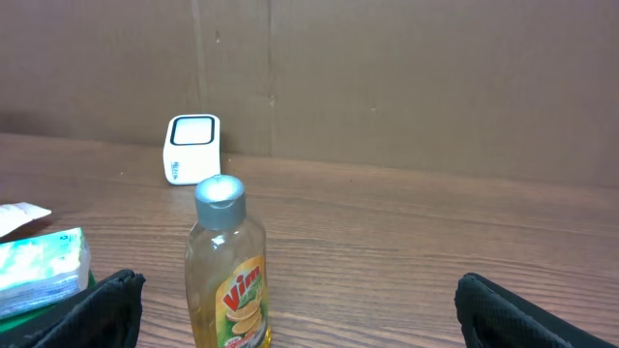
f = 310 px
How far are the fingers' ends from the bottle?
A. 6.5 cm B. 11.6 cm
=> B.
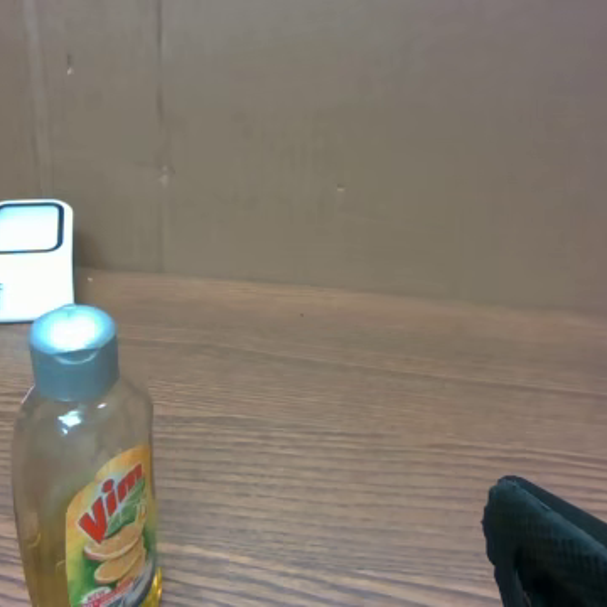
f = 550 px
How far are the fingers' ends from the bottle?
A. 22.4 cm B. 11.6 cm C. 6.0 cm D. 43.5 cm
=> B.
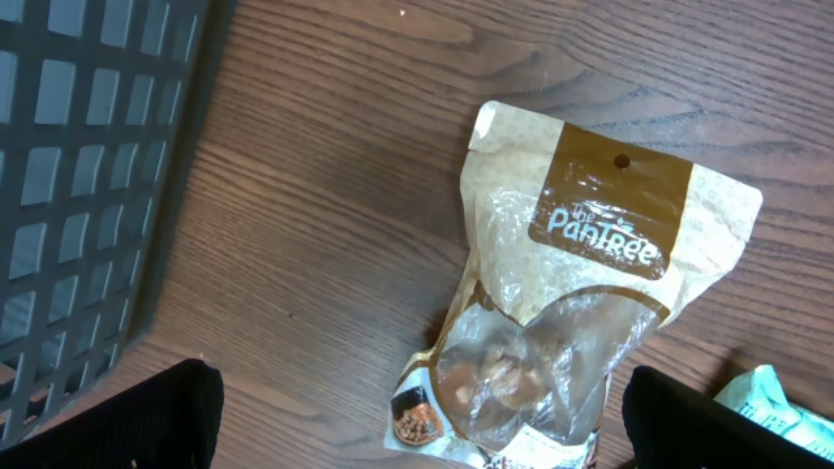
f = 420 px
How far are the fingers' ends from the brown Pantree snack pouch?
A. 15.6 cm B. 7.6 cm
=> A.
